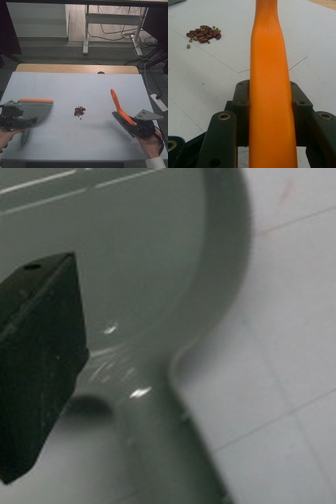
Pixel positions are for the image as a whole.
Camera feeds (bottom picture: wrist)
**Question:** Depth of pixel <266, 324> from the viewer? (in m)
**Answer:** ~0.213m

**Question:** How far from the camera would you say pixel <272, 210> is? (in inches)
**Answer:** ~9.2in

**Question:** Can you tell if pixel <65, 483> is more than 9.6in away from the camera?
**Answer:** No

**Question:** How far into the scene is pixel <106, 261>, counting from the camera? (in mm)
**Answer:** ~218mm

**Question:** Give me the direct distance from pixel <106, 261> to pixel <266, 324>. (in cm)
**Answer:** ~8.6cm

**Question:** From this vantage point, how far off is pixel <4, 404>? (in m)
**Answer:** ~0.075m

